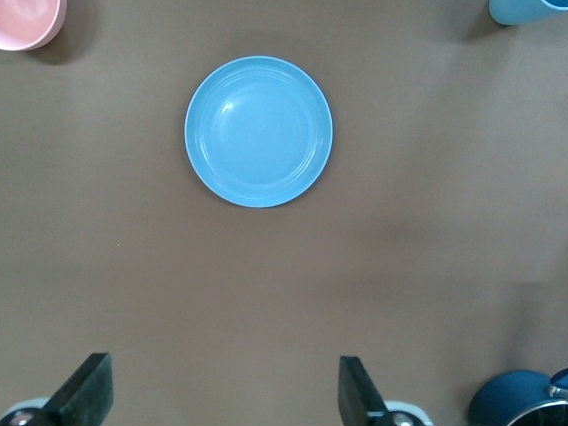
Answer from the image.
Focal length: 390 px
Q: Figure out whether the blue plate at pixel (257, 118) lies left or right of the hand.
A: My answer: right.
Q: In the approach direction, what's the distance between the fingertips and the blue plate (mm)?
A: Around 391 mm to go.
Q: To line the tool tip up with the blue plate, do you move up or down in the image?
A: It's up.
